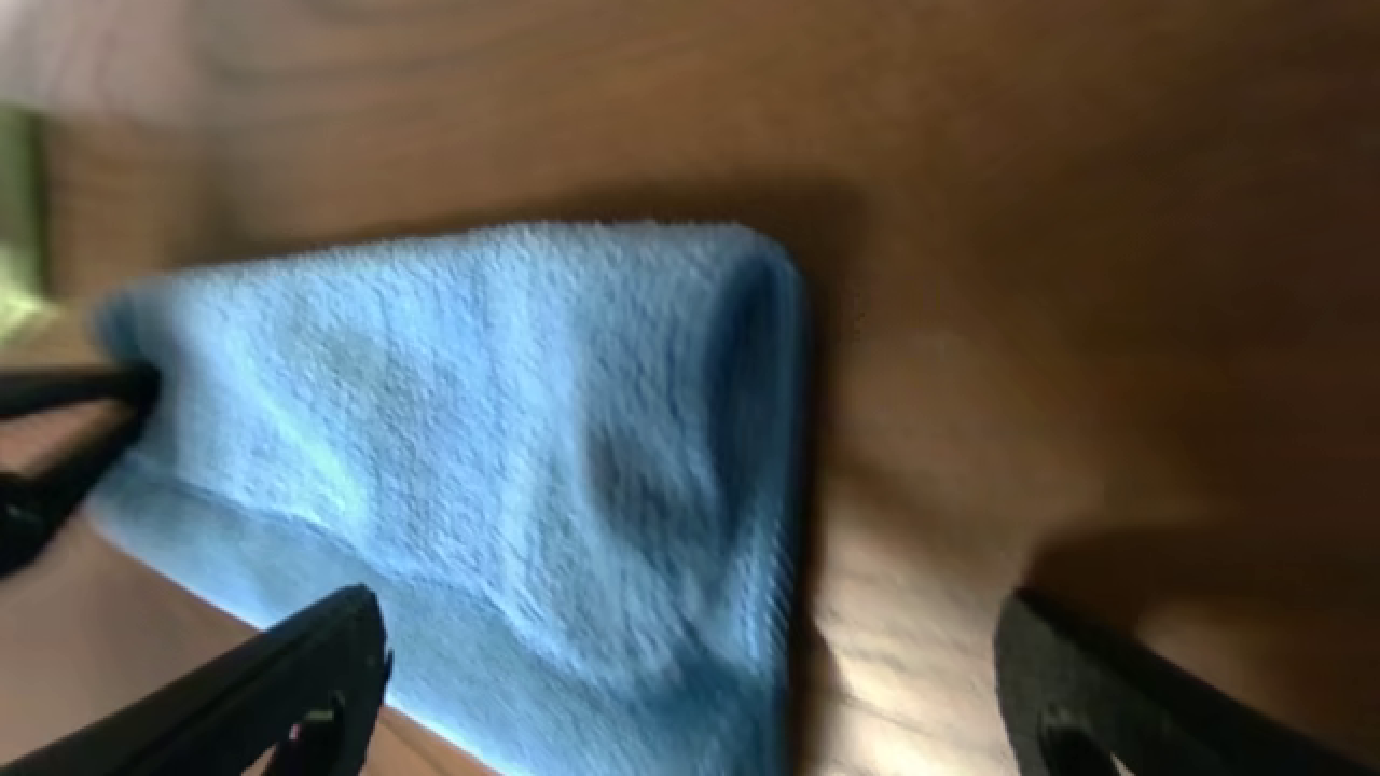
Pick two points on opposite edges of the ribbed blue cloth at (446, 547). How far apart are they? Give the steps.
Physical span: about 11.0 cm
Endpoints: (442, 733), (454, 237)
Span in the image = sqrt((454 - 442)^2 + (733 - 237)^2) = 496 px
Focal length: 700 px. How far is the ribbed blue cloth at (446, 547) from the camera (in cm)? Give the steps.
Depth = focal length * physical span / span in the image = 700 * 11.0 / 496 = 15.5 cm
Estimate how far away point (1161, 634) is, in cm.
8.6
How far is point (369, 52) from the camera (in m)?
0.190
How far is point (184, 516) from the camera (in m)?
0.239
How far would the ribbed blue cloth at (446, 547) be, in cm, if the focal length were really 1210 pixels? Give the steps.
Depth = focal length * physical span / span in the image = 1210 * 11.0 / 496 = 26.8 cm
